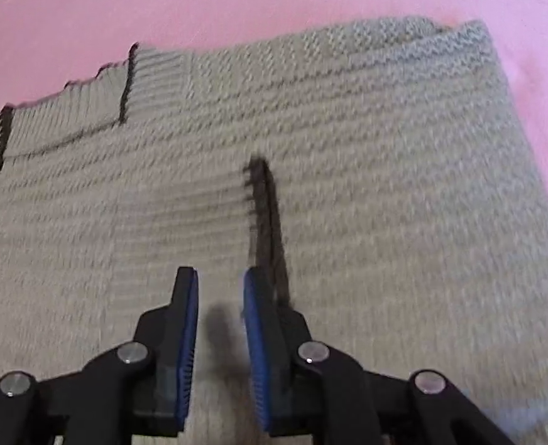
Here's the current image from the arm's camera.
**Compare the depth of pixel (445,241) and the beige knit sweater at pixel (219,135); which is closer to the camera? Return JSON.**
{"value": "pixel (445,241)"}

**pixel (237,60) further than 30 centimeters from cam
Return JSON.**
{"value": false}

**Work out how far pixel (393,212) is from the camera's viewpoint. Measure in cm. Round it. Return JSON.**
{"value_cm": 15}

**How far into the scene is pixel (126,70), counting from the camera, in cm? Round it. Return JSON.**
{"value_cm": 25}

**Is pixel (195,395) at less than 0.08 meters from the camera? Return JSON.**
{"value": false}

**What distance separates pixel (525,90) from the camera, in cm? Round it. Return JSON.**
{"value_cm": 17}

